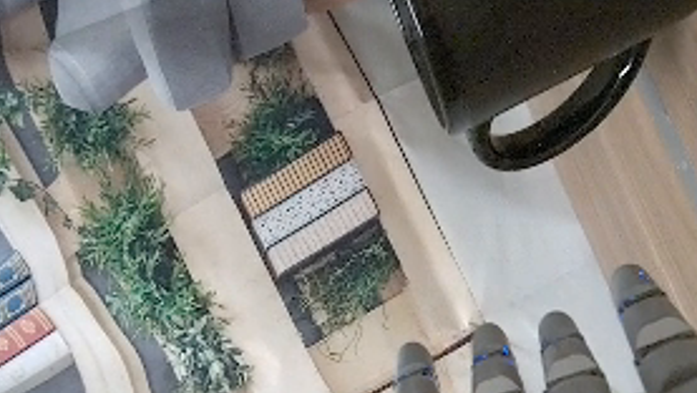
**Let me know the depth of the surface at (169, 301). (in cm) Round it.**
Maybe 63 centimeters.

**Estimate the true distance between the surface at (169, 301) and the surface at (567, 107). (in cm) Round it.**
Looks like 49 centimeters.

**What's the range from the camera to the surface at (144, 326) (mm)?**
646 millimeters.

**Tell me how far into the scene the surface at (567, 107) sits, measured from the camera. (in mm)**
About 264 millimeters.

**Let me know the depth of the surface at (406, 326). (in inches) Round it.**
Somewhere near 23 inches.

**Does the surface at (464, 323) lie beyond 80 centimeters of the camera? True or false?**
false

